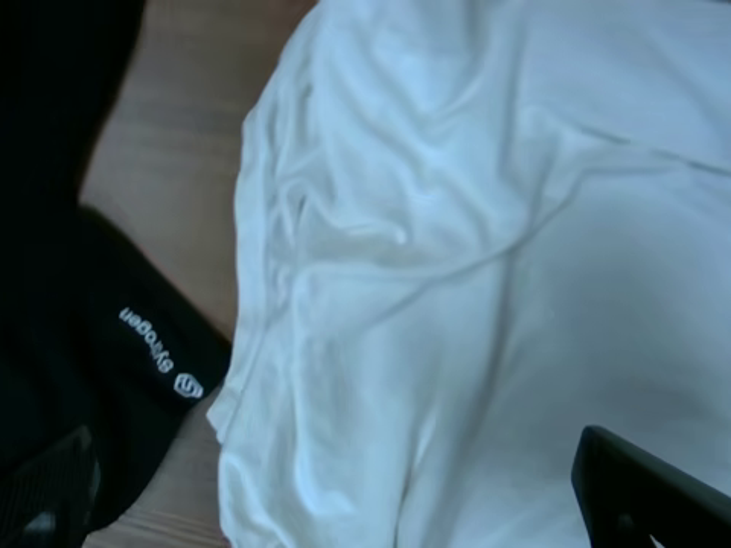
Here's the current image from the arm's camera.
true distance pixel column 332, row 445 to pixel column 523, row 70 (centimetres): 26.5
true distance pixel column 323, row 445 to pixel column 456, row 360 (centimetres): 10.4
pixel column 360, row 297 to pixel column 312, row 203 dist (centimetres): 6.6
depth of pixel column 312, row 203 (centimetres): 30.6
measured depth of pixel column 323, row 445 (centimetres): 32.6
